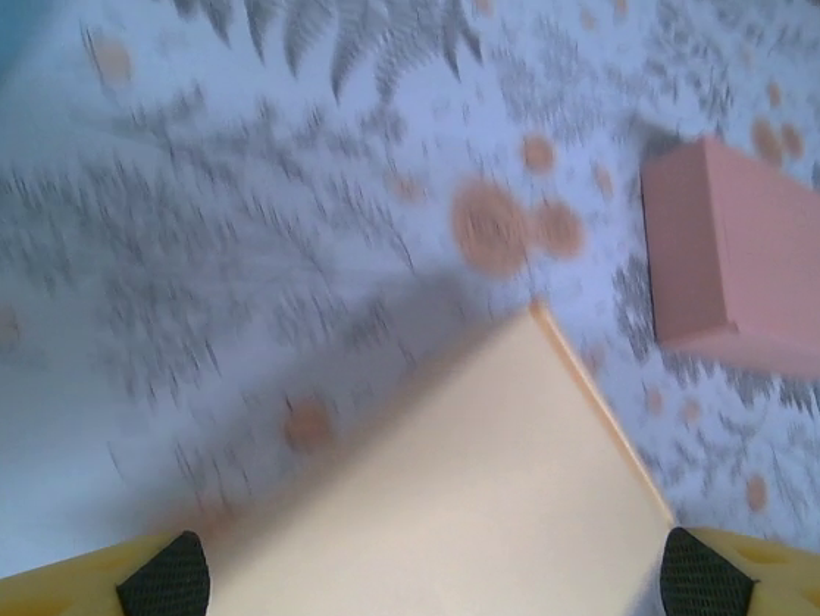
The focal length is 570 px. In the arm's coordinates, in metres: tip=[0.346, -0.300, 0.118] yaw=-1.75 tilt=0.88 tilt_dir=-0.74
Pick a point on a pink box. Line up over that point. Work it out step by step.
Pink box: at (759, 272)
Going straight down, the gripper lands at: (308, 539)
Error right in the image ≈ 0.228 m
Error up in the image ≈ 0.116 m
Image right, in the arm's axes = (cos(yaw), sin(yaw)) = (cos(-1.75), sin(-1.75)) = (-0.178, -0.984)
Image up, in the arm's axes = (-sin(yaw), cos(yaw)) = (0.984, -0.178)
Move = error right × image right + error up × image up = 0.228 × (-0.178, -0.984) + 0.116 × (0.984, -0.178) = (0.074, -0.245) m
New position = tip + move = (0.346, -0.300) + (0.074, -0.245) = (0.420, -0.545) m
Distance to move = √(0.074² + (-0.245)²) = 0.256 m
Lined up to begin with (within 0.02 m)? 0.256 ≥ 0.02, so no
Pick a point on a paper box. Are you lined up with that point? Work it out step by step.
Paper box: at (465, 553)
Going straight down, the gripper lands at: (308, 539)
Error right in the image ≈ 0.046 m
Error up in the image ≈ -0.005 m
Image right, in the arm's axes = (cos(yaw), sin(yaw)) = (cos(-1.75), sin(-1.75)) = (-0.178, -0.984)
Image up, in the arm's axes = (-sin(yaw), cos(yaw)) = (0.984, -0.178)
Move = error right × image right + error up × image up = 0.046 × (-0.178, -0.984) + (-0.005) × (0.984, -0.178) = (-0.013, -0.044) m
New position = tip + move = (0.346, -0.300) + (-0.013, -0.044) = (0.333, -0.344) m
Distance to move = √((-0.013)² + (-0.044)²) = 0.046 m
Lined up (within 0.02 m)? 0.046 ≥ 0.02, so no
